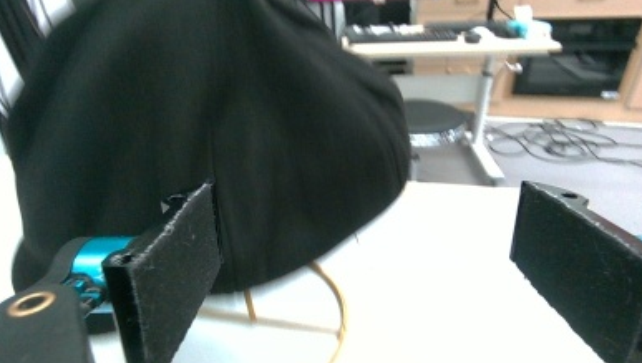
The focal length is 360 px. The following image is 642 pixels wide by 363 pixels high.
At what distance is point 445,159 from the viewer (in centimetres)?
190.8

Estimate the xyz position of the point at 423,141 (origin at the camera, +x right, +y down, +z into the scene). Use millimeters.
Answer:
(301, -117, 1050)

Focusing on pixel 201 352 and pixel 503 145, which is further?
pixel 503 145

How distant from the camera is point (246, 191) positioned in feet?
0.55

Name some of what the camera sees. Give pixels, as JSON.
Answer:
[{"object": "hat", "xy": [209, 125]}]

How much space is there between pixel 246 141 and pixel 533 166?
6.419 ft

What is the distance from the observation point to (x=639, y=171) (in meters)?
1.69

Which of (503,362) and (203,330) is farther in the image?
(203,330)

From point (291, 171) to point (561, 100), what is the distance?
2.57 meters

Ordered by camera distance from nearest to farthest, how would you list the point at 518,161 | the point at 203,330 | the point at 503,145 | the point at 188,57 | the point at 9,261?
the point at 188,57 → the point at 203,330 → the point at 9,261 → the point at 518,161 → the point at 503,145

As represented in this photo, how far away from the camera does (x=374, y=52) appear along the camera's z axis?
1.30 metres

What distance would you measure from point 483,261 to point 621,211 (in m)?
1.52

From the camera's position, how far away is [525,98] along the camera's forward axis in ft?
7.42

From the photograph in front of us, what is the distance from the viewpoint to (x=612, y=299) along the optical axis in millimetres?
68

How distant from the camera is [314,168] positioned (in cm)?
17.3

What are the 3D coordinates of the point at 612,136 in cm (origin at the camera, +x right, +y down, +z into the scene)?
(167.0, -25.7, 201.1)

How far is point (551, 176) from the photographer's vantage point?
1.70 metres

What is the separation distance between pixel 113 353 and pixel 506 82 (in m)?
2.50
